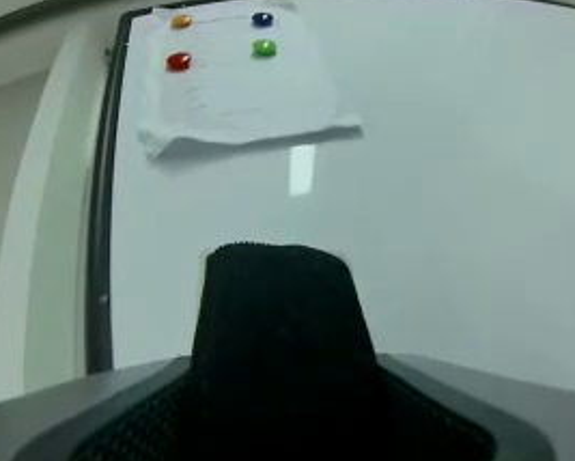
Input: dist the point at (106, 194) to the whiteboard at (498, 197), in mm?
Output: 344
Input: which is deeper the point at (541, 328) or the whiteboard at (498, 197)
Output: whiteboard at (498, 197)
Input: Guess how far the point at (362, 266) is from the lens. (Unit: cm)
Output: 23
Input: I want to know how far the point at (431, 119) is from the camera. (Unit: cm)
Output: 31
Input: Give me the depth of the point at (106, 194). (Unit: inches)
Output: 10
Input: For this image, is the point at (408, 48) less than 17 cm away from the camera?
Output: nope
